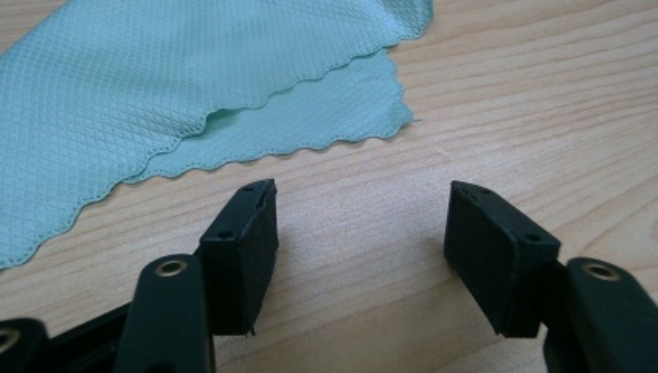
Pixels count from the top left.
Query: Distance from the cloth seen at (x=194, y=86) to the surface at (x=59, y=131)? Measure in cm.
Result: 5.3 cm
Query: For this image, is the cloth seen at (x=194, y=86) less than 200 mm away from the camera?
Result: yes
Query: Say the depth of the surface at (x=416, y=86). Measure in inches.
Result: 5.7 in
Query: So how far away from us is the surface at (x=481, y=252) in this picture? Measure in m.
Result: 0.077 m
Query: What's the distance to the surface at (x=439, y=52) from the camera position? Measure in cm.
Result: 15.7 cm
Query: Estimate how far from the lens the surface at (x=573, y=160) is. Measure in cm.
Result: 12.6 cm
